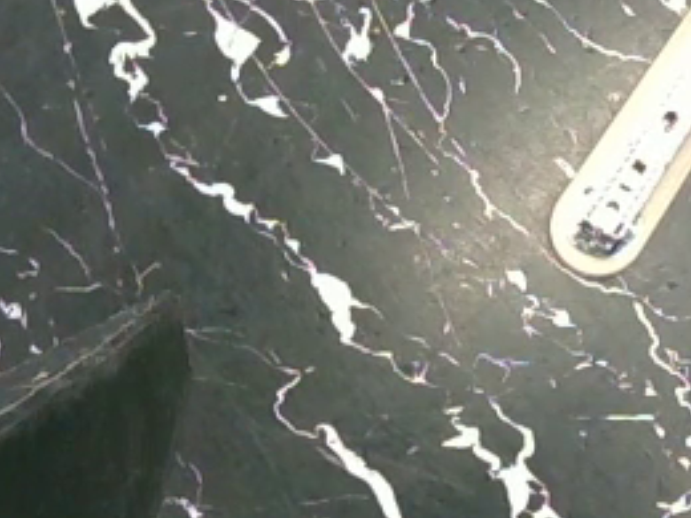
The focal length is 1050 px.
[request] Tell me if the surface at 245,399 is beyond 200 mm from the camera.
[reply] yes
[request] Camera distance of the surface at 530,200? Reply in plain English.
[reply] It's 391 mm away.
[request] The surface at 370,508 from the surface at 81,436, distance? Reply in plain English.
[reply] Close to 286 mm.
